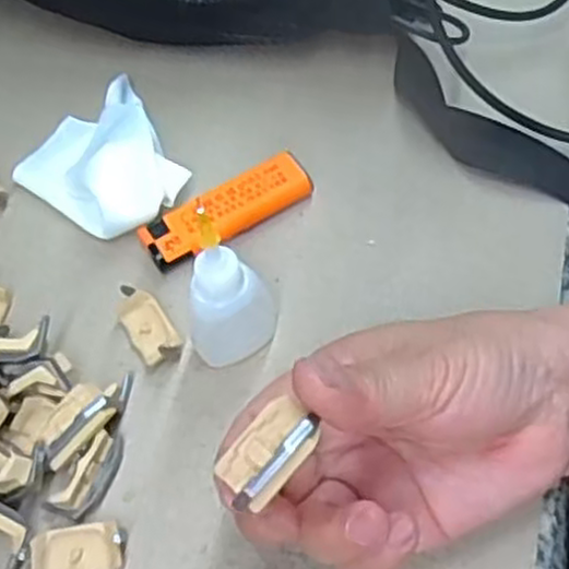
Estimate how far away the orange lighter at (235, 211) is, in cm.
37.6
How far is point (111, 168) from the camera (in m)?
0.377
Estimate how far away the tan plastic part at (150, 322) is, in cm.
34.3
